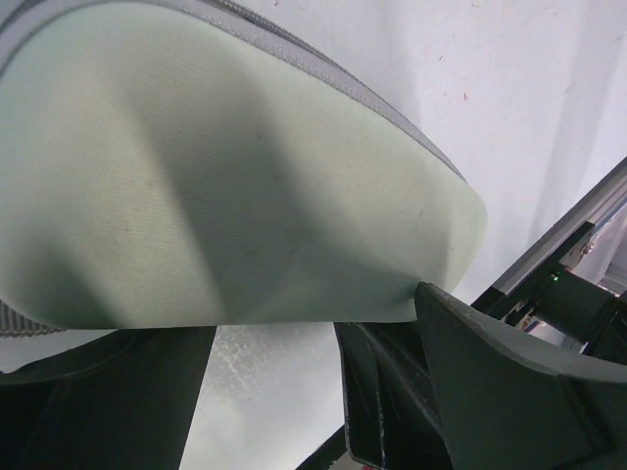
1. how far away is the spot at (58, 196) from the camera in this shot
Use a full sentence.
The camera depth at the spot at (58, 196) is 6.7 centimeters.
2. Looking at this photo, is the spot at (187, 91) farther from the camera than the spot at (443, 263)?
Nope
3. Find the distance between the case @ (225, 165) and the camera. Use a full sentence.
The range from the camera to the case @ (225, 165) is 8.1 centimeters.
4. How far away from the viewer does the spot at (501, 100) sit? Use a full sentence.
From the lens, the spot at (501, 100) is about 21.9 centimeters away.
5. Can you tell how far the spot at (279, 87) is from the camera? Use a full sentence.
The spot at (279, 87) lies at roughly 8.1 centimeters from the camera.
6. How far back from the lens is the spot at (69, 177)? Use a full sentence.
The spot at (69, 177) appears at a camera distance of 6.6 centimeters.
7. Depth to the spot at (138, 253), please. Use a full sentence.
The camera is separated from the spot at (138, 253) by 7.9 centimeters.
